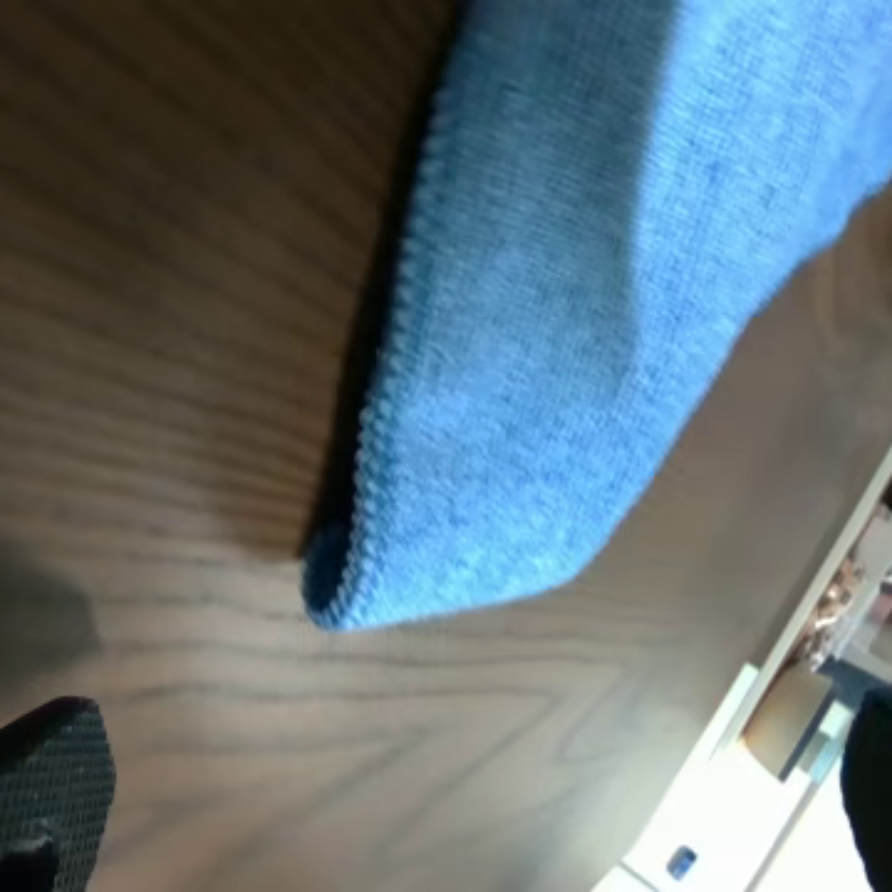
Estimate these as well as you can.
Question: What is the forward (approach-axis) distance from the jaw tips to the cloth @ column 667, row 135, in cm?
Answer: 6.2 centimetres

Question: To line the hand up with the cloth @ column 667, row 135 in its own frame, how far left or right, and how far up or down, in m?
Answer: Right by 0.032 metres, then up by 0.061 metres

